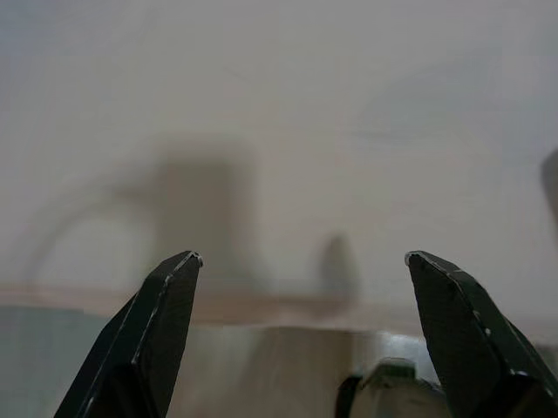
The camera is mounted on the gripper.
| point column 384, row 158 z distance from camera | 17.1 cm |
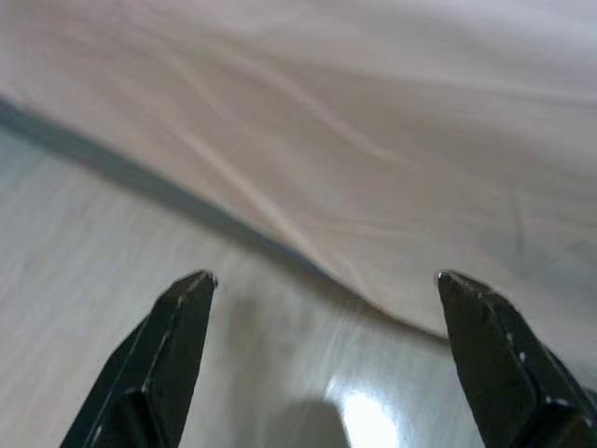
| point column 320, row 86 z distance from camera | 19.4 cm |
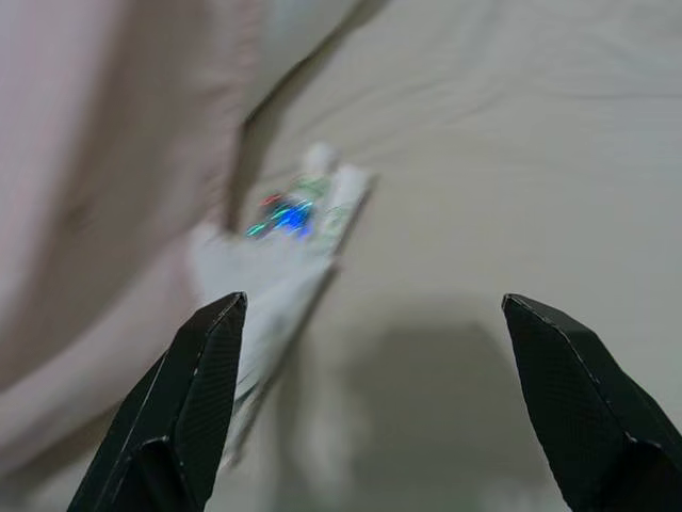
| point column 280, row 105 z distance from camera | 25.4 cm |
